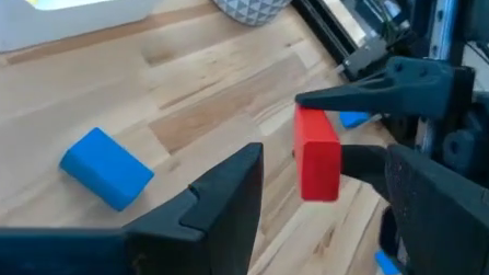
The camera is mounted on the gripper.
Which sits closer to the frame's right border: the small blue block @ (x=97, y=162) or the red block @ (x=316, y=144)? The red block
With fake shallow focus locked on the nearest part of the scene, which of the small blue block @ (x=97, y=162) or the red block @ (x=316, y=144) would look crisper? The red block
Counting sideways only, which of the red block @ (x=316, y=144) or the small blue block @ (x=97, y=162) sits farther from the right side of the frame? The small blue block
